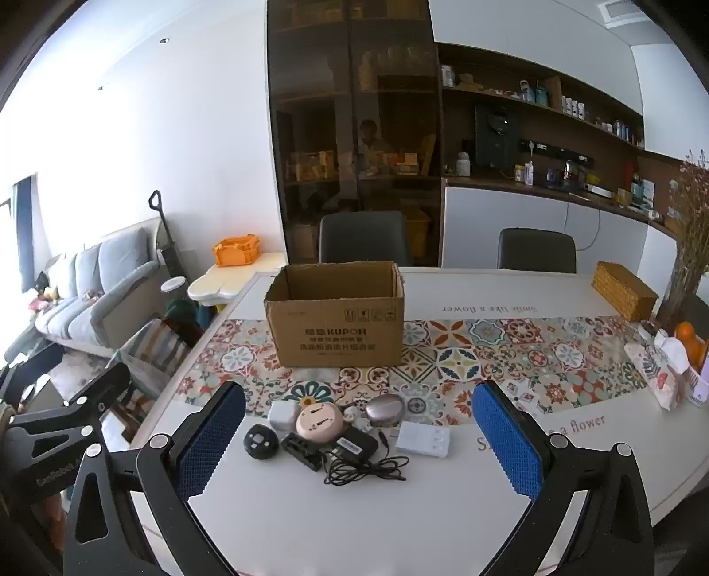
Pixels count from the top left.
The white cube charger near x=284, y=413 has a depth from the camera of 39 centimetres.
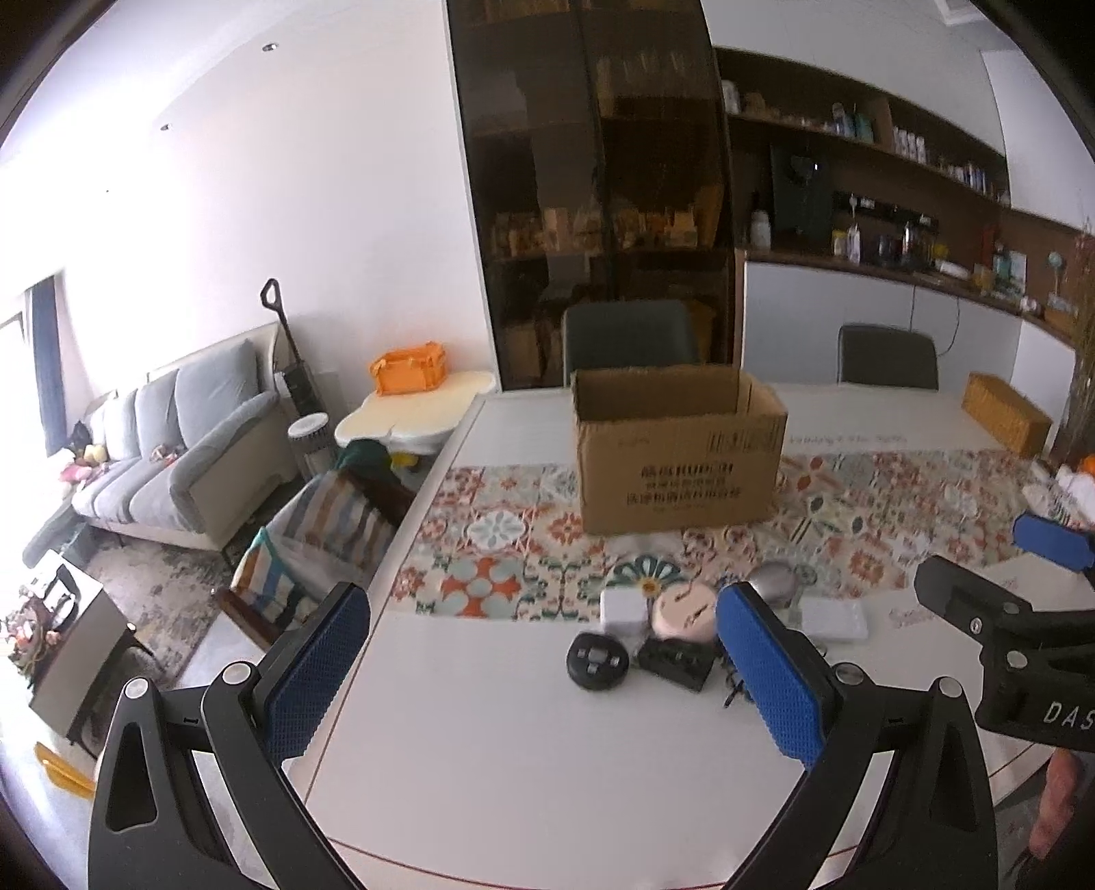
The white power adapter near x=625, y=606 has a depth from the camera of 37 centimetres.
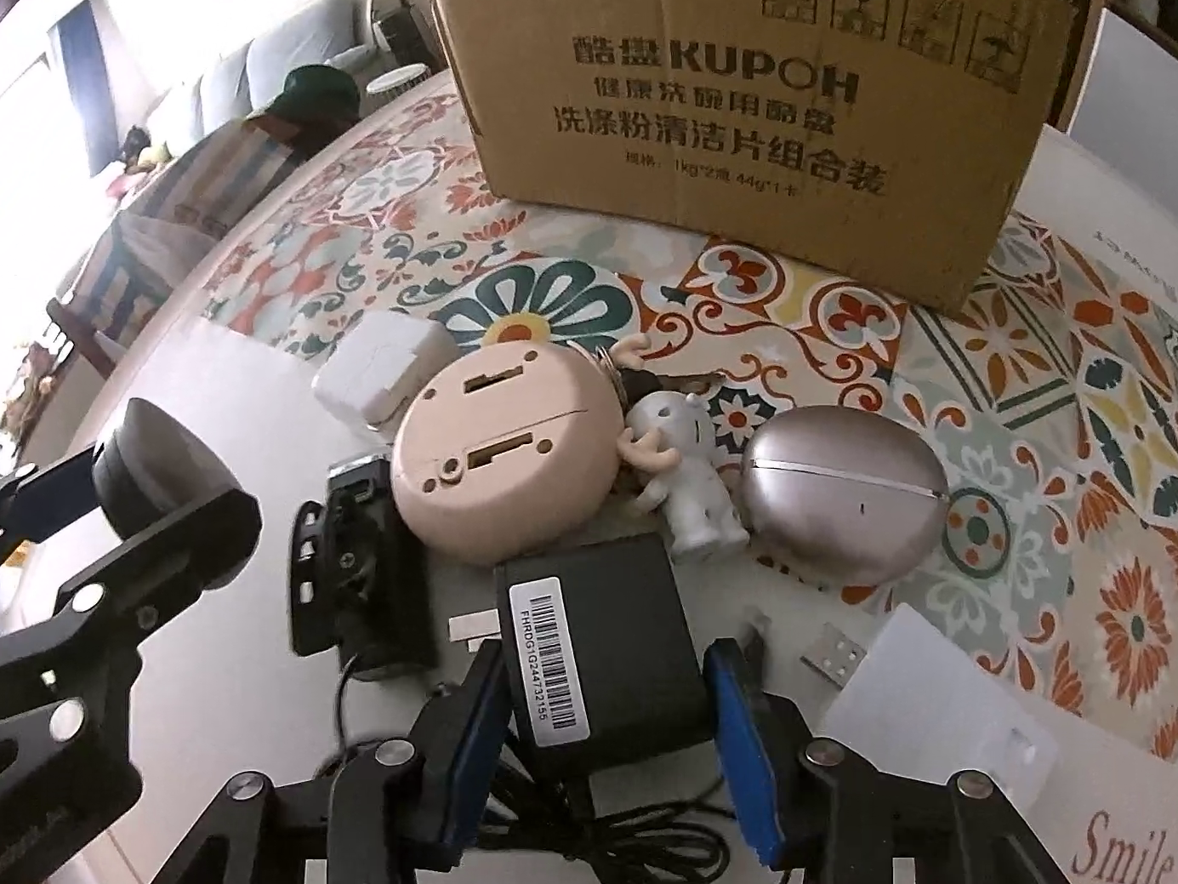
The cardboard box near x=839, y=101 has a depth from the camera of 12 centimetres.
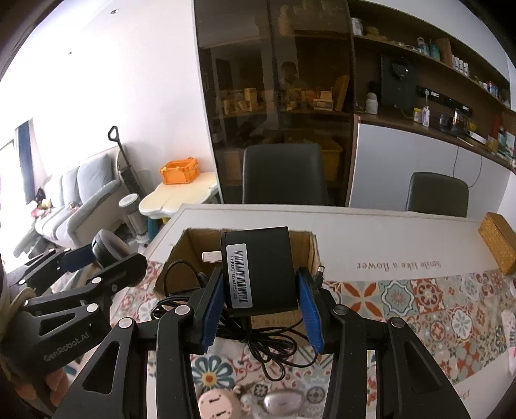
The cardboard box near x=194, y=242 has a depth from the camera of 35 centimetres.
